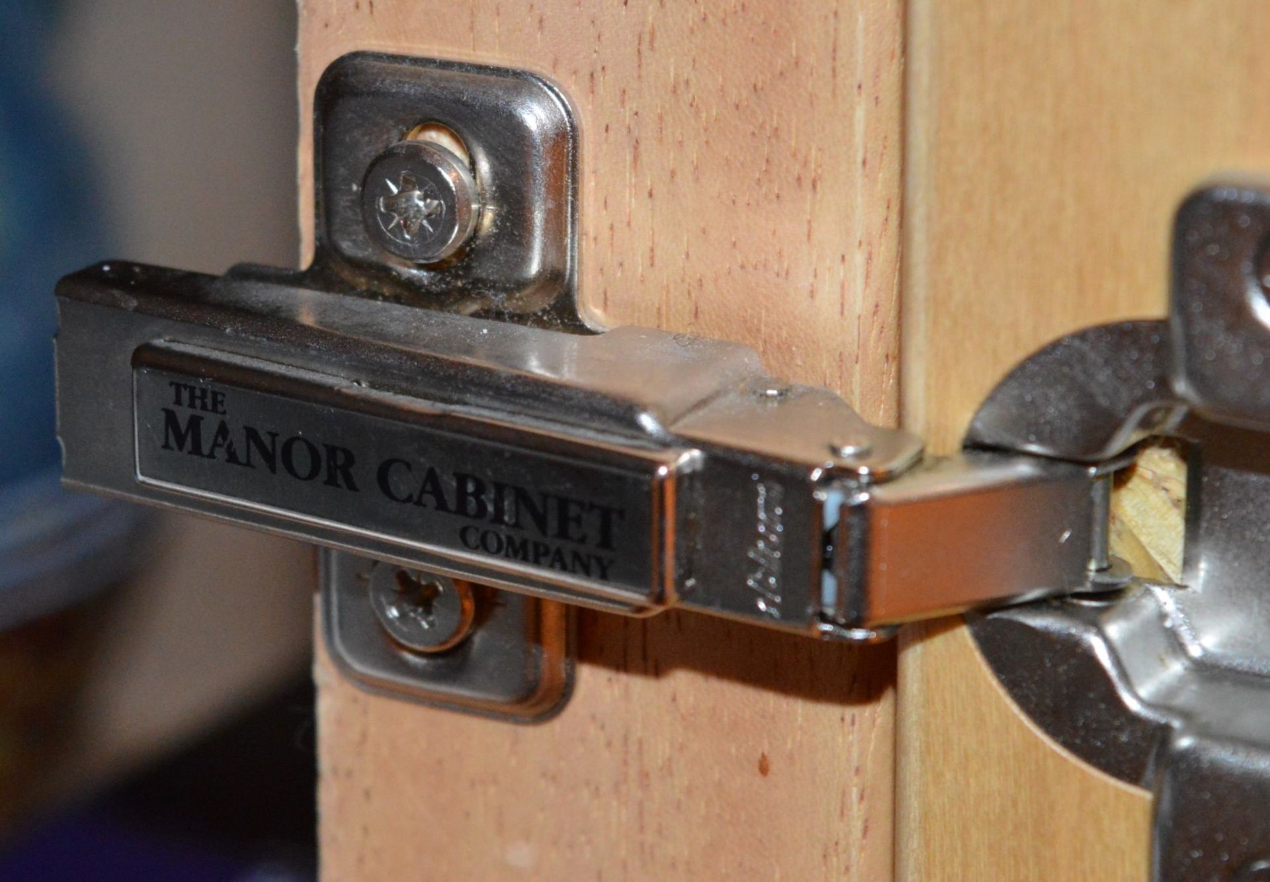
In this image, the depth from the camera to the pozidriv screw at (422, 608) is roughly 17.5 cm.
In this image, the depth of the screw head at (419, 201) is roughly 16.3 cm.
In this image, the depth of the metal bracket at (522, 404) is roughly 14.9 cm.
